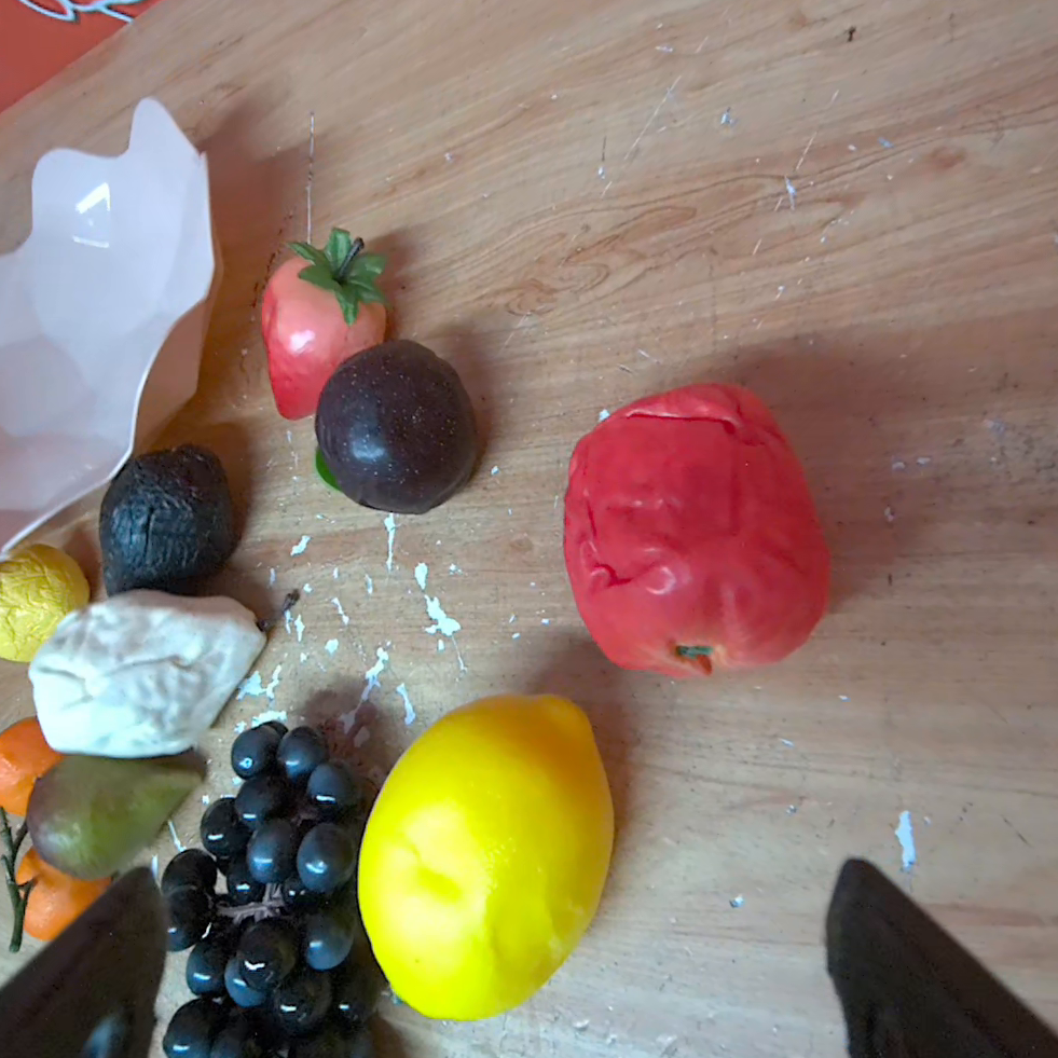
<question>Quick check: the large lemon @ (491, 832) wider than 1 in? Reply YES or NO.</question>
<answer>YES</answer>
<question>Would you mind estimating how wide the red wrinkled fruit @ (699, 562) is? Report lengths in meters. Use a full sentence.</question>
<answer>To fit around the red wrinkled fruit @ (699, 562), the fingers should spread 0.064 m.</answer>
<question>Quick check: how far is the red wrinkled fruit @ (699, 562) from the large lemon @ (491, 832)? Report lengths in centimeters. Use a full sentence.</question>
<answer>The estimated distance from the large lemon @ (491, 832) to the red wrinkled fruit @ (699, 562) is 8.6 cm.</answer>
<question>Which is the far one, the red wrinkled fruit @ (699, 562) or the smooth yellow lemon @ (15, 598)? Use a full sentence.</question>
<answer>Between the red wrinkled fruit @ (699, 562) and the smooth yellow lemon @ (15, 598), the greater distance from the camera belongs to the smooth yellow lemon.</answer>
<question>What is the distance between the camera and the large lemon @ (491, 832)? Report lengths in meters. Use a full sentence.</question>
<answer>Seen from the camera, the large lemon @ (491, 832) lies at a depth of 0.190 m.</answer>
